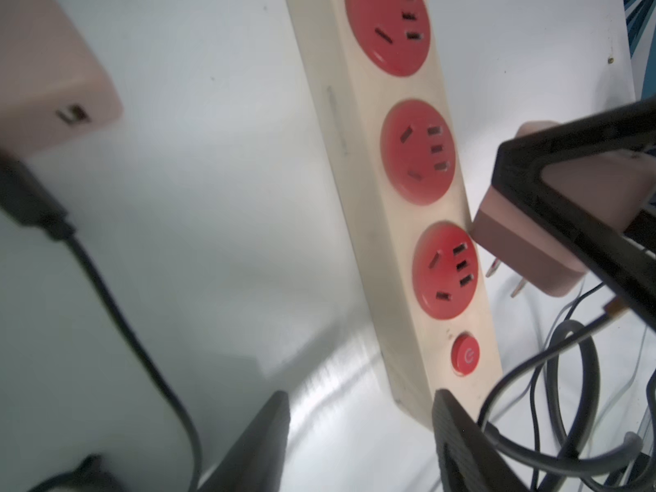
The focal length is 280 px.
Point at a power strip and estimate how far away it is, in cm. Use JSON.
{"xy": [365, 42], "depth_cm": 9.2}
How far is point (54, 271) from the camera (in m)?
0.074
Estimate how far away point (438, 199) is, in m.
0.111
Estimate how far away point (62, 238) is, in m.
0.066
